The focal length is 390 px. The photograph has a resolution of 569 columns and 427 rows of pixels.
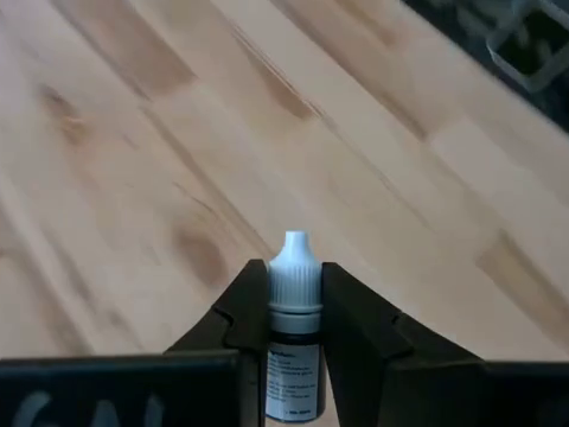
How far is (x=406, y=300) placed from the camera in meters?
0.206

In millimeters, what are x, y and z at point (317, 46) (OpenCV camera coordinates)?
(24, -122, 283)

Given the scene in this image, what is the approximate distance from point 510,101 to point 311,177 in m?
0.176

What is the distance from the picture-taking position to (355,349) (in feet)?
0.241

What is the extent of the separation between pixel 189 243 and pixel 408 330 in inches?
5.92

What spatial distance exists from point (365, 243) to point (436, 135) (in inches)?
3.98

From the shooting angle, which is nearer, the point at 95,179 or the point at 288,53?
the point at 95,179

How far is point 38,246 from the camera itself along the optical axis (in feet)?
0.608

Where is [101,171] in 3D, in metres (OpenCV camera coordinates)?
(-0.102, -0.023, 0.209)

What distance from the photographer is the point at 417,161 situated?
0.250 meters

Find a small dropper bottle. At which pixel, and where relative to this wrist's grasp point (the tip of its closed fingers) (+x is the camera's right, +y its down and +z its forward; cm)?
[291, 355], offset (-0.4, 1.6, -1.3)

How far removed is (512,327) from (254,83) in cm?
21.2

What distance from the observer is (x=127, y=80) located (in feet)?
0.790

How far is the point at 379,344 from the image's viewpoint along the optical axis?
0.207 feet

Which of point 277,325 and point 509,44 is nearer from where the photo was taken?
point 277,325

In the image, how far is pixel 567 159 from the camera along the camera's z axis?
0.275 metres

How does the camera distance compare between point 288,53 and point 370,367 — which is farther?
point 288,53

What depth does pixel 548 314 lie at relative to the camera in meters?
0.217
